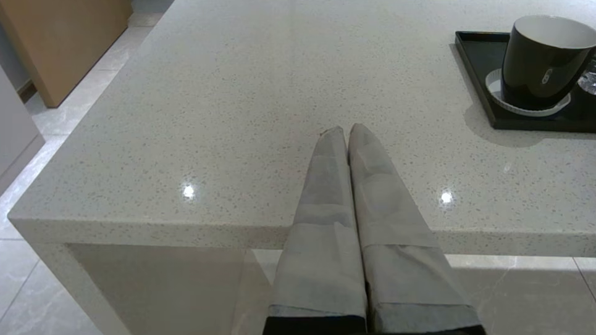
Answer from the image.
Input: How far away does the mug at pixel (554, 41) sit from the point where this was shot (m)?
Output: 0.454 m
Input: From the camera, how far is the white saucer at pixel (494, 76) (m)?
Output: 0.544 m
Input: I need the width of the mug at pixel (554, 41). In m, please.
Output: 0.083 m
